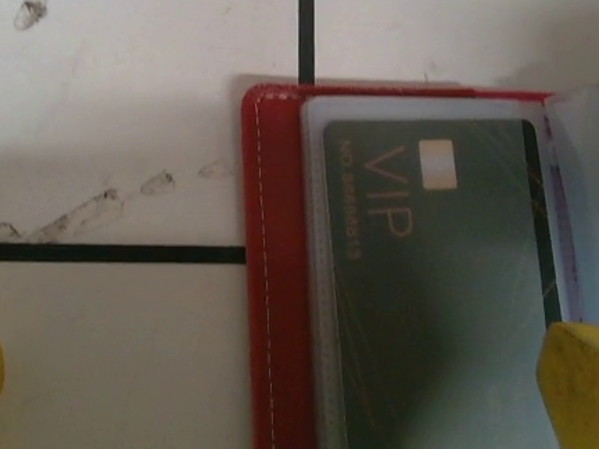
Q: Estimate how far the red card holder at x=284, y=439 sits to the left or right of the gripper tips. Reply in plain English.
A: Should be 0.3 centimeters right.
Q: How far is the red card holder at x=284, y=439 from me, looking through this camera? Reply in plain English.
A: Depth: 11.3 centimeters.
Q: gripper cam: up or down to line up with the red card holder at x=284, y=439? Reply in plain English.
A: Down, toward the red card holder at x=284, y=439.
